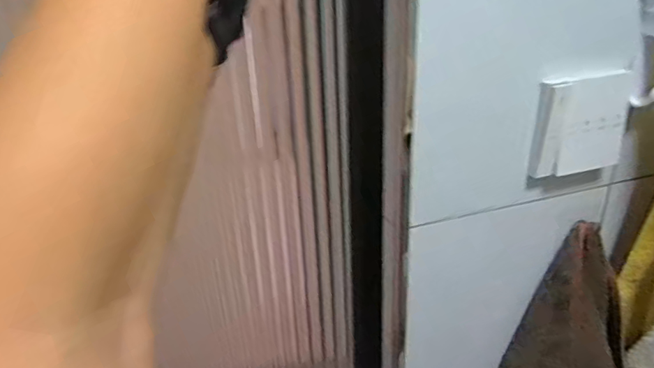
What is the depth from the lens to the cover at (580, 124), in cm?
41.6
